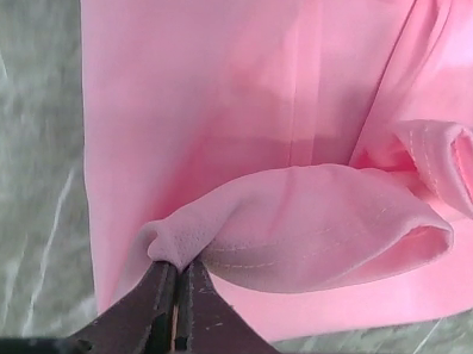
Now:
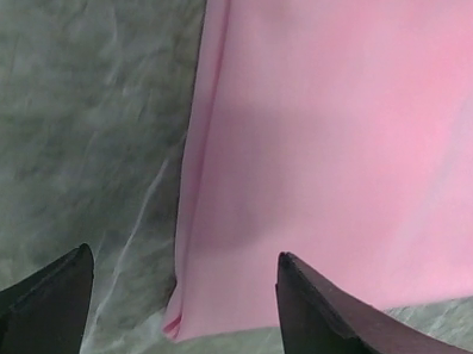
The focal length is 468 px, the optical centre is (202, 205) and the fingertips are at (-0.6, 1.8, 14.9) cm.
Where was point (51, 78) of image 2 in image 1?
out of view
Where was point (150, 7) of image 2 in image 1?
[32, 46]
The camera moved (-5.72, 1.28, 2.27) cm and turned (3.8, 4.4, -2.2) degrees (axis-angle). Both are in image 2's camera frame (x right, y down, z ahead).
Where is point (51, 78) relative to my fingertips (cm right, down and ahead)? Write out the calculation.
Same point in image 1: out of view, so can't triangulate
Depth ≈ 14.6 cm
Right of the camera = (x − centre x) × depth ÷ focal length = (51 − 202) × 14.6 ÷ 468 = -4.7 cm
Down from the camera = (y − centre y) × depth ÷ focal length = (78 − 205) × 14.6 ÷ 468 = -4.0 cm
From the fingertips = (right, down, depth) − fingertips = (-4.7, -4.0, 14.6) − (-0.6, 1.8, 14.9) = (-4.1, -5.8, -0.3) cm
Between the fingers? no
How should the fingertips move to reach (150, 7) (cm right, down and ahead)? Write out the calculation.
Same point in image 1: (32, 46)
Lens distortion: small
Corrected for the turn = (32, 46) rotated by (-3.8, -4.4, 2.2) degrees = (0, 69)
Shift in x = 0 − 150 = -150 px
Pixels from centre = 0 − 202 = -202 px
Depth = (focal length × move right − pixels from centre × move ahead) ÷ shift = (468 × (-5.72) − (-202) × 2.27) ÷ (-150) = (-2676.96 − (-458.54)) ÷ (-150) = -2218.42 ÷ (-150) = 14.8 cm
Right of the camera = (x − centre x) × depth ÷ focal length = (150 − 202) × 14.8 ÷ 468 = -1.6 cm
Down from the camera = (y − centre y) × depth ÷ focal length = (7 − 205) × 14.8 ÷ 468 = -6.3 cm
From the fingertips = (right, down, depth) − fingertips = (-1.6, -6.3, 14.8) − (-0.6, 1.8, 14.9) = (-1.0, -8.1, -0.1) cm
Between the fingers? no
